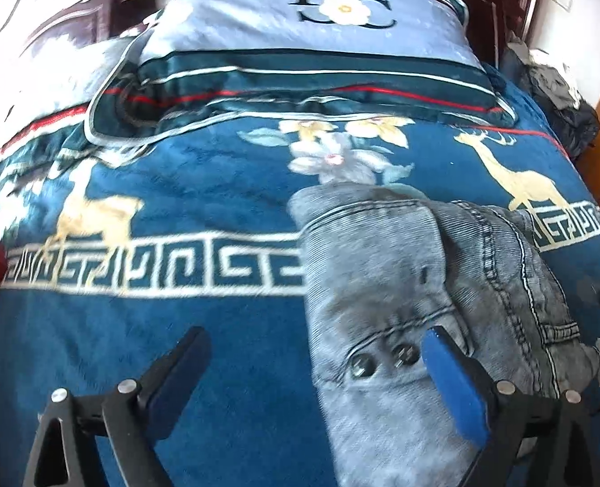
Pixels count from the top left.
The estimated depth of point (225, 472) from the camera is 0.13m.
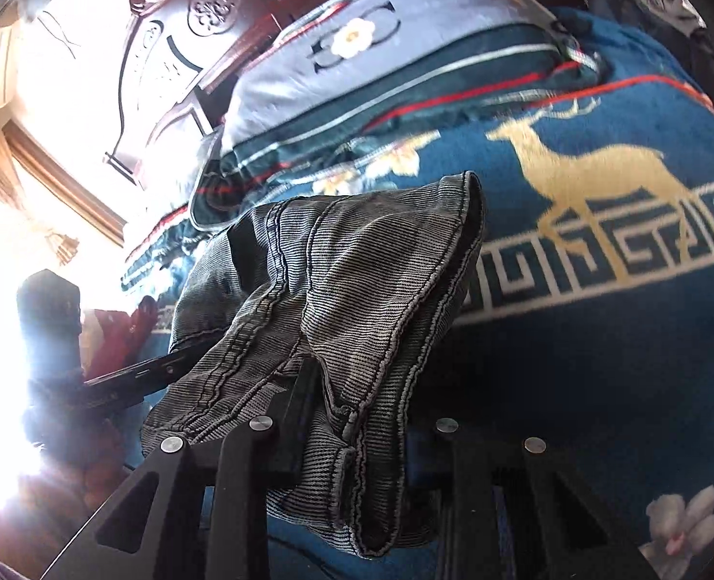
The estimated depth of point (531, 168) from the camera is 0.21m.
